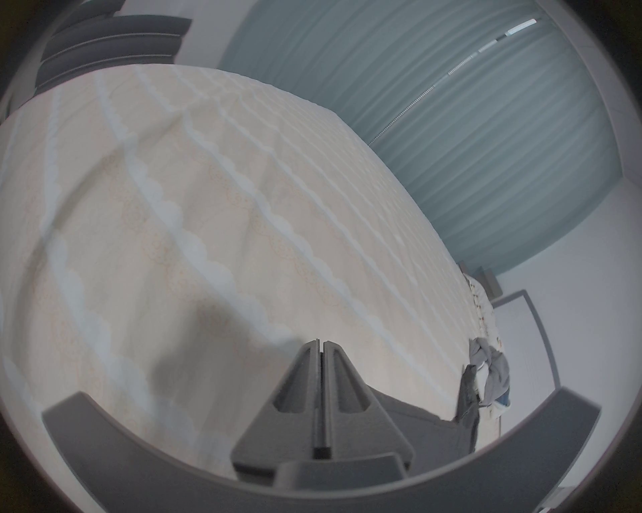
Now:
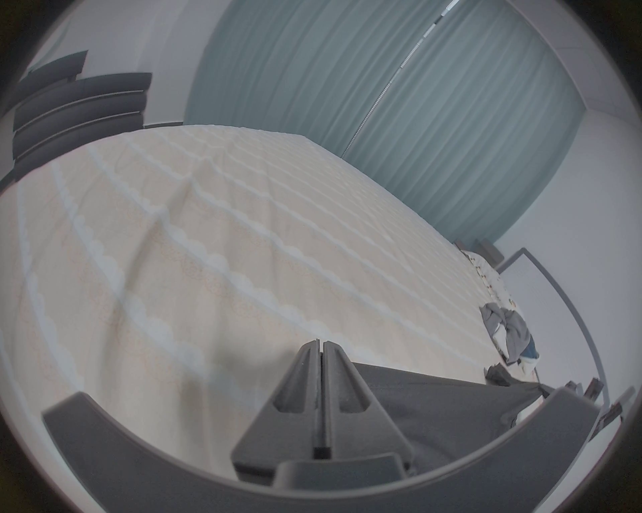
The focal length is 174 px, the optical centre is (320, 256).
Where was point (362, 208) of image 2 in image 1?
[378, 199]
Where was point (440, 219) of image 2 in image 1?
[451, 236]
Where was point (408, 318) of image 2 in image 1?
[401, 340]
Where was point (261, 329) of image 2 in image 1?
[197, 323]
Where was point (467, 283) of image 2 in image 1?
[463, 309]
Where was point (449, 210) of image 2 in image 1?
[462, 229]
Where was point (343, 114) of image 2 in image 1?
[382, 101]
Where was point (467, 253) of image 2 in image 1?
[469, 279]
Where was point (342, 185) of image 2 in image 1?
[362, 169]
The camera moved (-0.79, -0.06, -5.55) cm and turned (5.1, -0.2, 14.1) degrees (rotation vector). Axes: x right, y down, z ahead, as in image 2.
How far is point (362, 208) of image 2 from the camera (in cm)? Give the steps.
Same point in image 1: (378, 199)
Lens distortion: small
With the camera's turn undone = (378, 199) rotated by (-5.1, 0.2, -14.1) degrees = (364, 204)
Parallax in y = 204 - 208 = -4 px, too small to triangulate
Depth by eye: about 46.4 cm
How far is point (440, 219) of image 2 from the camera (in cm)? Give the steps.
Same point in image 1: (451, 236)
Lens distortion: too large to triangulate
Depth by eye: about 137.6 cm
